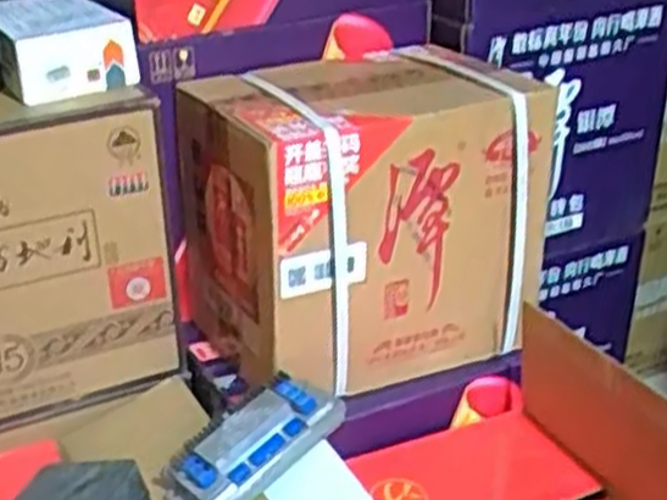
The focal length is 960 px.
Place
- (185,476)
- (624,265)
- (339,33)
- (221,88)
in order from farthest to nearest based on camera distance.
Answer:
(624,265) > (339,33) > (221,88) > (185,476)

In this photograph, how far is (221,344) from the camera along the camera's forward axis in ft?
3.475

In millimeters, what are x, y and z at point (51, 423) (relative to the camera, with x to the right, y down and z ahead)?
(-294, 181, 973)

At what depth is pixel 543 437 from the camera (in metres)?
0.989

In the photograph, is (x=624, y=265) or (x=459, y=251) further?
(x=624, y=265)

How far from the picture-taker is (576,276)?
1.335 metres

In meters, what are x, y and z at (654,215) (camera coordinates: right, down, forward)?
(0.466, -0.049, 1.464)

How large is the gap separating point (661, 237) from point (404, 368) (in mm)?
670

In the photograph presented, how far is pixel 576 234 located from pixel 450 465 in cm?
44.2

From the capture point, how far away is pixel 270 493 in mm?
854

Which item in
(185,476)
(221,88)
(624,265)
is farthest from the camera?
(624,265)

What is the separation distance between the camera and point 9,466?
0.958 meters

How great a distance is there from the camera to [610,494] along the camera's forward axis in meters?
0.919

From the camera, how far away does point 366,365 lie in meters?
0.977

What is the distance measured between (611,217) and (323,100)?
54.5cm

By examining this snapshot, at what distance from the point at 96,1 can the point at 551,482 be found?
659 millimetres

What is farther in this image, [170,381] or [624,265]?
[624,265]

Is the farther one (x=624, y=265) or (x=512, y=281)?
(x=624, y=265)

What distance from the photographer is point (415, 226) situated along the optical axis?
3.057 feet

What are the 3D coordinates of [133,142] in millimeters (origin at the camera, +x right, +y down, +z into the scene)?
(-188, -101, 898)

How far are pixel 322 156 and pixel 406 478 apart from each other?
1.077 feet

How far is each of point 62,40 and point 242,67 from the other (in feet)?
0.618

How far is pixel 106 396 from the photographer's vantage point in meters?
1.002
